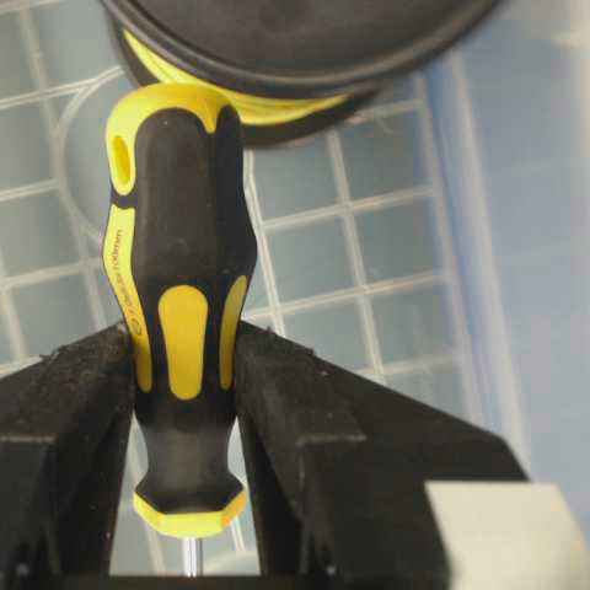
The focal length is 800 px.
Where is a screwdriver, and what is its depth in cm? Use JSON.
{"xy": [178, 239], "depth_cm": 11.7}
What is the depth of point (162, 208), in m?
0.12
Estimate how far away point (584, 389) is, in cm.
22.9
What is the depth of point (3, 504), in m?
0.08
